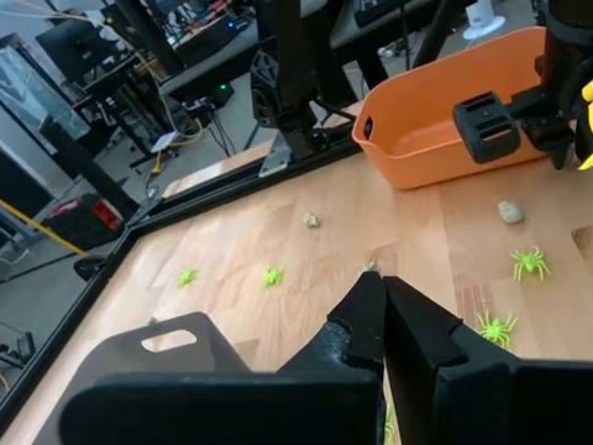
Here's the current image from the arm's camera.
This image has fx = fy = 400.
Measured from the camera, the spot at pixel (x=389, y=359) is 8.5 cm away.
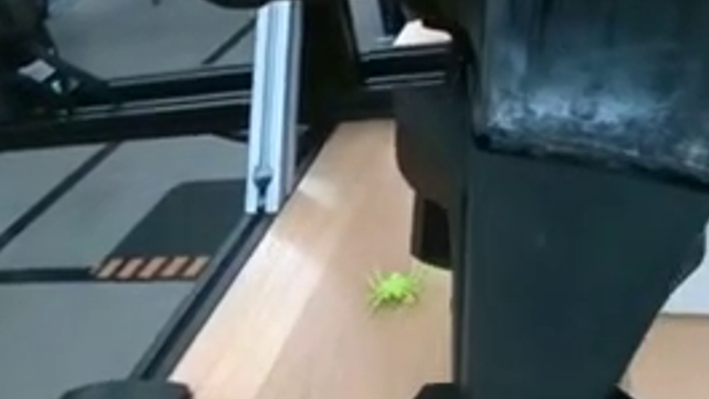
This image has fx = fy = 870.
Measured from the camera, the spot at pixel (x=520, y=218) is 9.5 cm away.
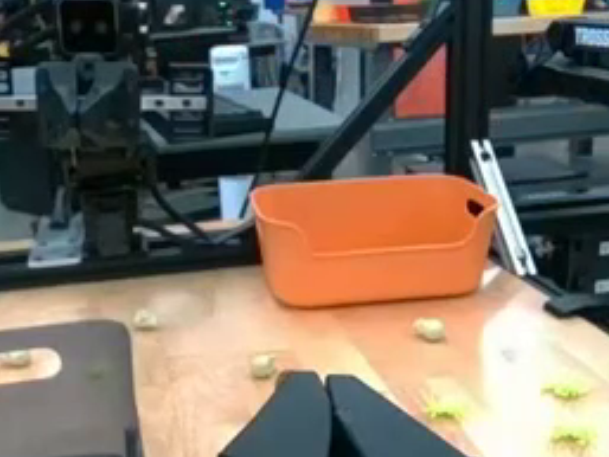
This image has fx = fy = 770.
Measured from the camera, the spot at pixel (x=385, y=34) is 255.2 cm away.
